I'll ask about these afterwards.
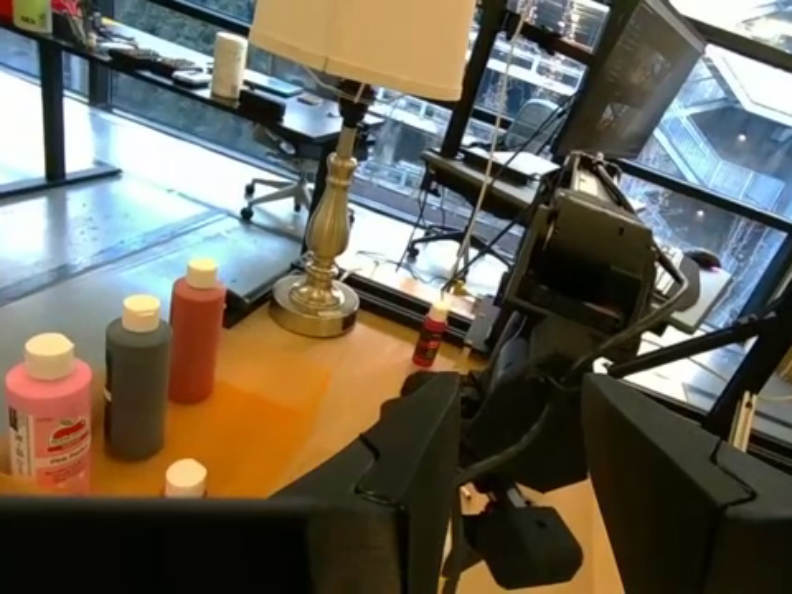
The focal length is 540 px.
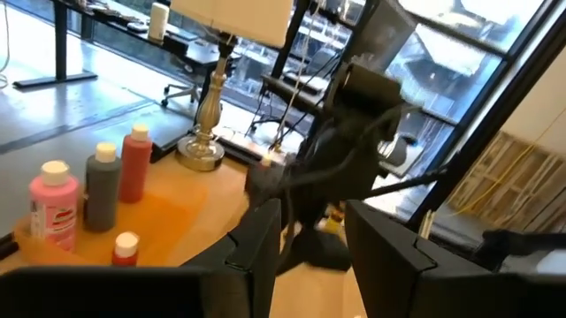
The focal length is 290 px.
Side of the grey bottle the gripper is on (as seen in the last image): right
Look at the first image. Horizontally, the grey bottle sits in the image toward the left.
